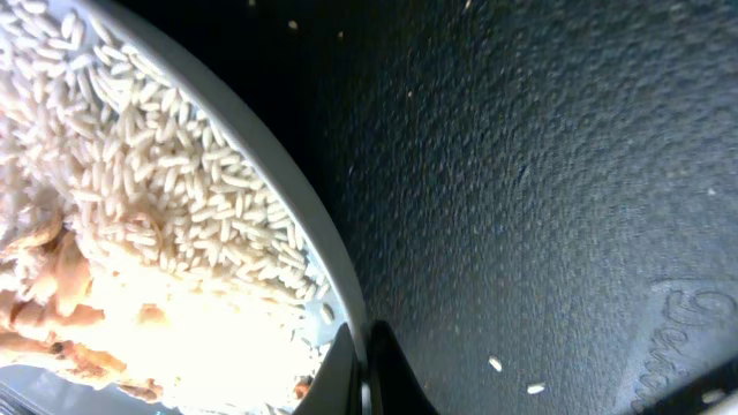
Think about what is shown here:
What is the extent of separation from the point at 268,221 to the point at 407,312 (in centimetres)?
5.1

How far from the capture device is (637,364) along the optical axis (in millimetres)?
109

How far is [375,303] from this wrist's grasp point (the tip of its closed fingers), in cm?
2.0

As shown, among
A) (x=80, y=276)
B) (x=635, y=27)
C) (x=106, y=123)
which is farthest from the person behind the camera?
(x=80, y=276)

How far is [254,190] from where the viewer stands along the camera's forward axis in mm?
92

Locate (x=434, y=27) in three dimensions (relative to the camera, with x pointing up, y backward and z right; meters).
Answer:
(0.035, -0.072, 0.012)

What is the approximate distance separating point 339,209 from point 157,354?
0.09 m

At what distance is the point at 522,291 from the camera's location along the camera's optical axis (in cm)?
10.2

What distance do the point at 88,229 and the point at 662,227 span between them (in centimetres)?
14.8

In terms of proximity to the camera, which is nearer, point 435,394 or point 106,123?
point 106,123

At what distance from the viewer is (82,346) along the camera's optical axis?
125 millimetres

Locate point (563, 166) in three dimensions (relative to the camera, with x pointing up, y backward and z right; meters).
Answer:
(0.009, -0.082, 0.042)

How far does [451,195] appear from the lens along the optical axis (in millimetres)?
91

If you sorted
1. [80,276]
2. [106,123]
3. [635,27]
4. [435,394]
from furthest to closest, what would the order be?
1. [435,394]
2. [80,276]
3. [106,123]
4. [635,27]

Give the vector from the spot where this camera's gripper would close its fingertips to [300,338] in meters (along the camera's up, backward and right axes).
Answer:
(-0.005, -0.015, -0.020)

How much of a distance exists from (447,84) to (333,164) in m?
0.03

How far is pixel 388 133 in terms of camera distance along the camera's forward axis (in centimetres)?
8.6

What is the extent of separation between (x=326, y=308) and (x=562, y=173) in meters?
0.07

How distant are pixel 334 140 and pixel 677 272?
0.294 ft

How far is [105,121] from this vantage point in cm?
9.1

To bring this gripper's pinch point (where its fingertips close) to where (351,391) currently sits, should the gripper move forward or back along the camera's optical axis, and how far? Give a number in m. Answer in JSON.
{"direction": "back", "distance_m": 0.032}

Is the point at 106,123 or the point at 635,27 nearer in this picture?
the point at 635,27

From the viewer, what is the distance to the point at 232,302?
0.11 m

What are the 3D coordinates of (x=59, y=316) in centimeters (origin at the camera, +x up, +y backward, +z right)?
(-3.4, -11.7, -9.8)

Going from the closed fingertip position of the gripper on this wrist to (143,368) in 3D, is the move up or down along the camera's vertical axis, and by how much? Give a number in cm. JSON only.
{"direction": "down", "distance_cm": 2.3}

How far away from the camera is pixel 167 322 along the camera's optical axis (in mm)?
116

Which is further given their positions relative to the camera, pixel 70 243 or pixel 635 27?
pixel 70 243
